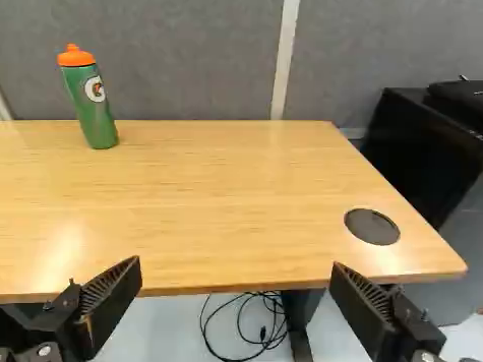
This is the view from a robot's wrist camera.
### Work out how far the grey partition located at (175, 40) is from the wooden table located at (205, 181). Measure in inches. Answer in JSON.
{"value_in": 17.6}

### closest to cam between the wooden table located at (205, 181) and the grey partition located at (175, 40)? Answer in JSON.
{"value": "wooden table"}

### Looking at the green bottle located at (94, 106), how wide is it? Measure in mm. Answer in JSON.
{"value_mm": 70}

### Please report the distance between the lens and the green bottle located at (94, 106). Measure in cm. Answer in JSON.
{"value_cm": 55.5}

